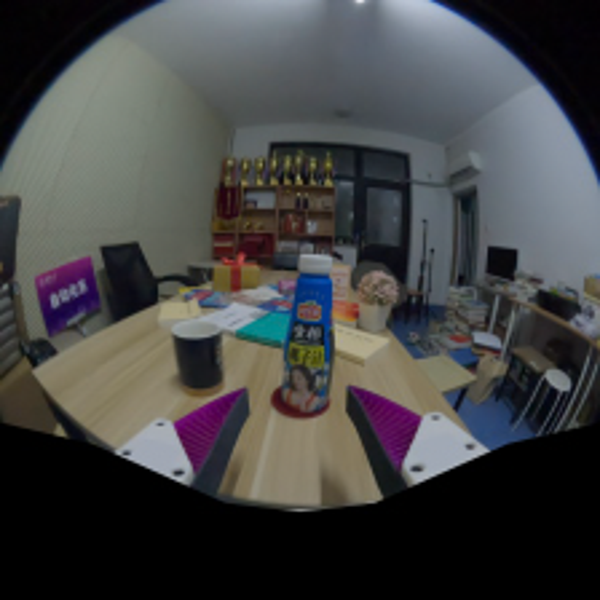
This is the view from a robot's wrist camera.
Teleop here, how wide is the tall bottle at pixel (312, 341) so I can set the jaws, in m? 0.058 m.
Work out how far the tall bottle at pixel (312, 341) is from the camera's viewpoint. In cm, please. 29.0 cm.
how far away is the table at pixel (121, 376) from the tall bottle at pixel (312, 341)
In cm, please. 35.6 cm.
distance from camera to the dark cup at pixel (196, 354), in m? 0.306 m.
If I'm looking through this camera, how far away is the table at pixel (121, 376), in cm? 31.5 cm.
